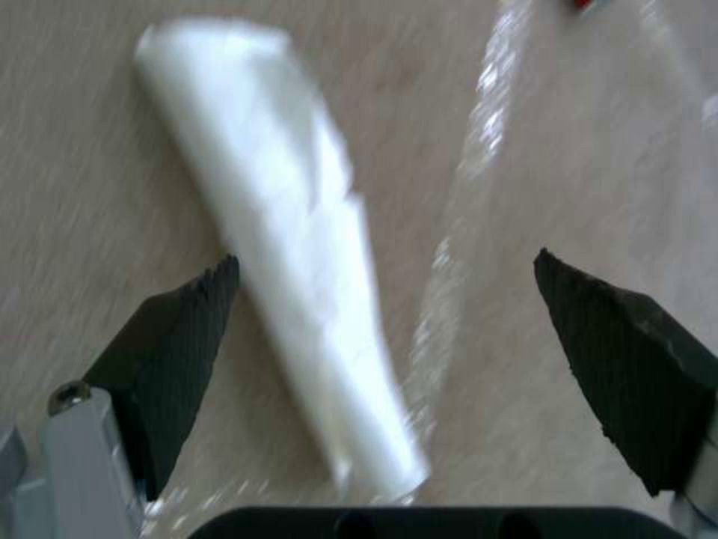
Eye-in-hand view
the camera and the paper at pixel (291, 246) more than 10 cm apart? yes
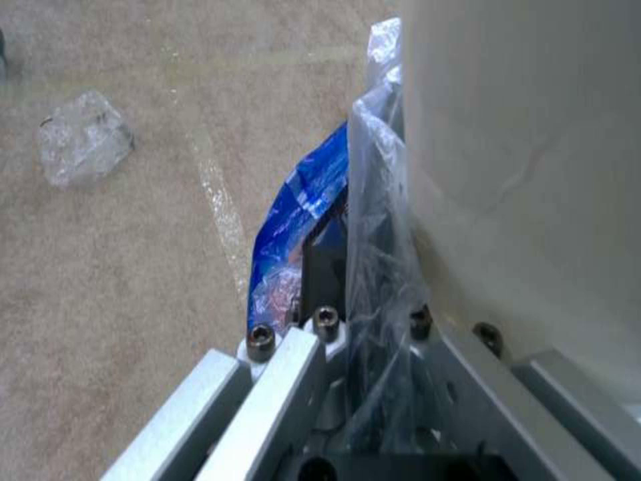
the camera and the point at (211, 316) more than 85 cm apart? no
